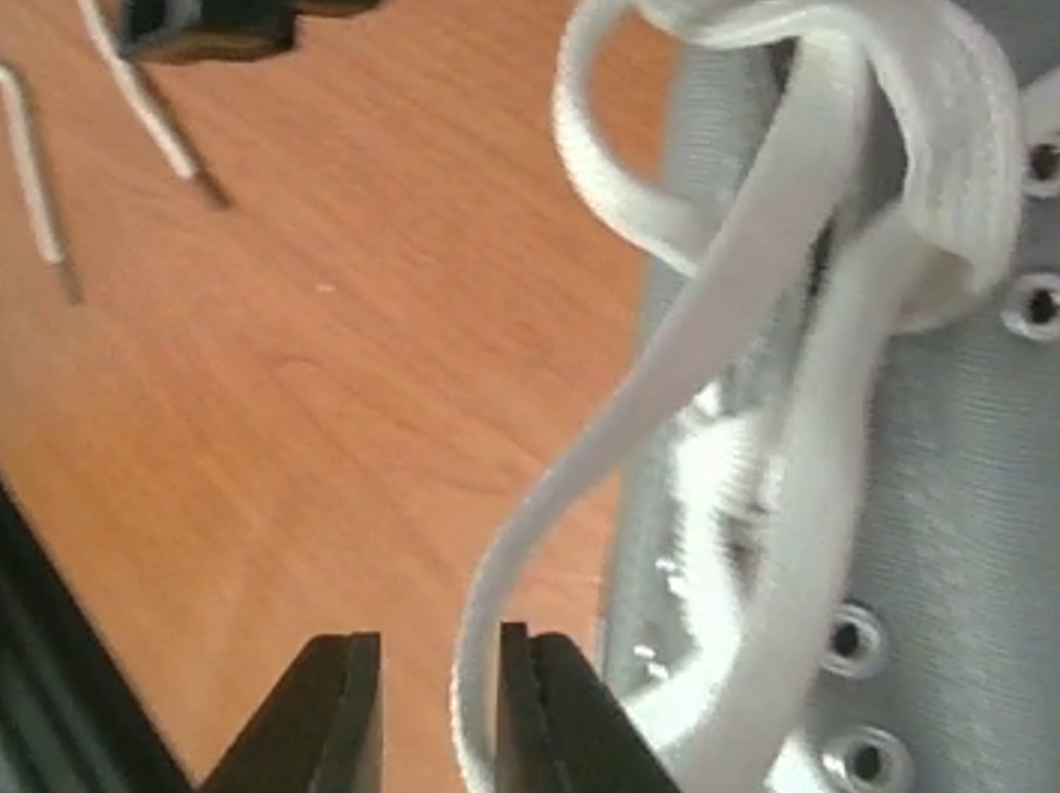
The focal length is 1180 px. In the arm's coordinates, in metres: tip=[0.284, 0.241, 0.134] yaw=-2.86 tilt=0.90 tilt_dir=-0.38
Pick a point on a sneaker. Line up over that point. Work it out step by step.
Sneaker: pixel (878, 656)
Spot straight below the gripper: (877, 562)
Offset right in the picture ≈ 0.000 m
Offset up in the picture ≈ -0.012 m
Picture right, in the arm's axes = (cos(yaw), sin(yaw)) = (cos(-2.86), sin(-2.86)) = (-0.961, -0.278)
Picture up, in the arm's axes = (-sin(yaw), cos(yaw)) = (0.278, -0.961)
Move = offset right × picture right + offset up × picture up = 0.000 × (-0.961, -0.278) + (-0.012) × (0.278, -0.961) = (-0.003, 0.012) m
Target = tip + move = (0.284, 0.241) + (-0.003, 0.012) = (0.281, 0.253) m
Length of the move = √((-0.003)² + 0.012²) = 0.012 m
Lined up before the move (within 0.02 m)? 0.012 < 0.02, so yes
